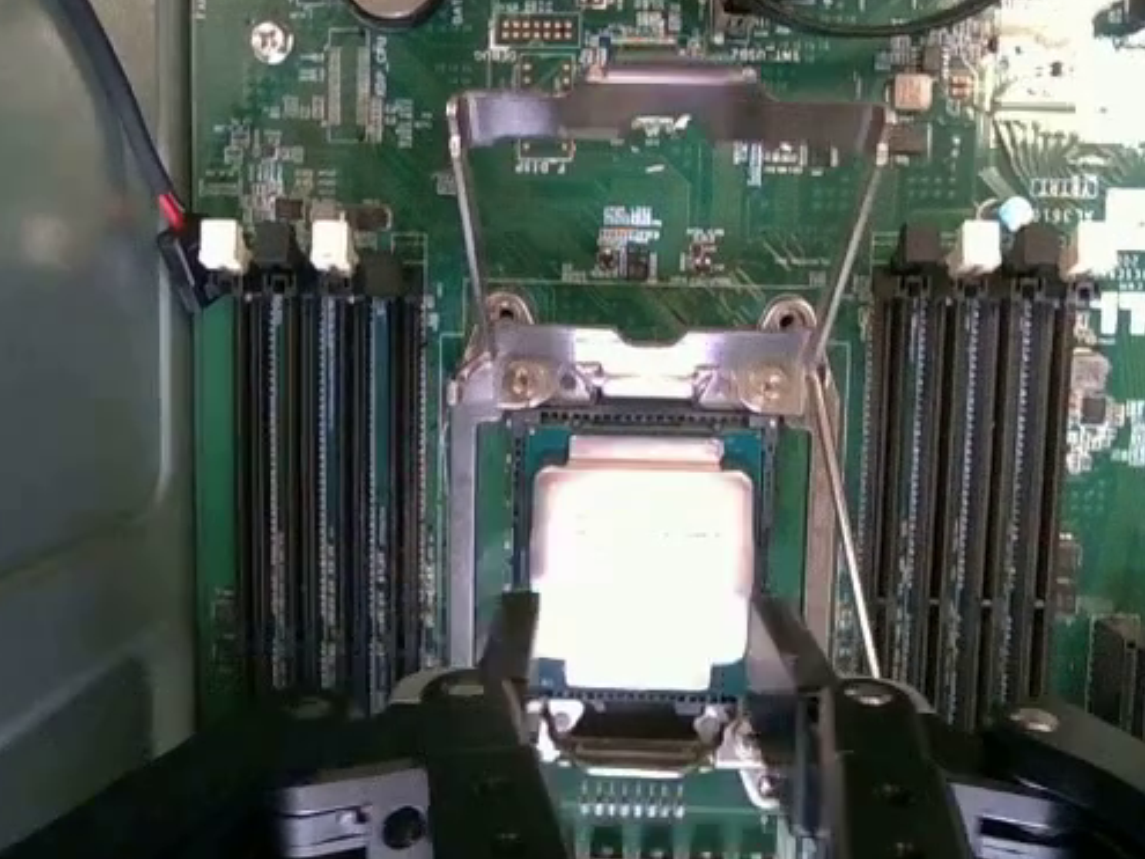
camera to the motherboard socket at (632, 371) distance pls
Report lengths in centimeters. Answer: Maybe 17.4 cm.
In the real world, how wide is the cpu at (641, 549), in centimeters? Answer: 4.3 cm wide.
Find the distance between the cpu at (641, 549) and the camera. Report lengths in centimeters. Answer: I'd estimate 17.7 cm.
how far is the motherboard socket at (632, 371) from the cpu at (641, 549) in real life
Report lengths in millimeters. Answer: roughly 35 mm
